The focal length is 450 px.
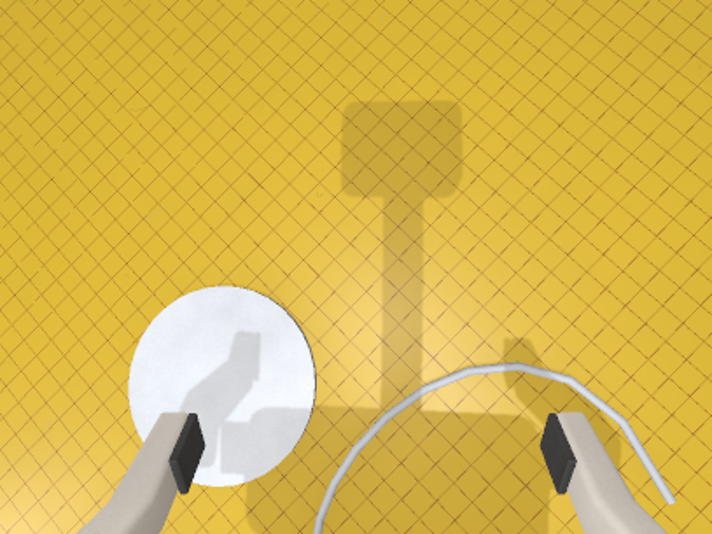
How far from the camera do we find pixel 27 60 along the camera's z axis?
25.9 centimetres

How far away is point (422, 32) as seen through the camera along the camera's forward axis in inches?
8.89

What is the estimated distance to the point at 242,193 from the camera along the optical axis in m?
0.232

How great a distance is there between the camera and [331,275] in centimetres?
22.0

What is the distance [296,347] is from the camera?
0.215 m

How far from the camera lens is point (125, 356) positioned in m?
0.232

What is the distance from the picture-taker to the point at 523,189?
210 mm

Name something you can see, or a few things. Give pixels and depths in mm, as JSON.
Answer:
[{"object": "coaster", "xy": [228, 379], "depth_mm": 219}]

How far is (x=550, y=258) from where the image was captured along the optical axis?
0.206 m
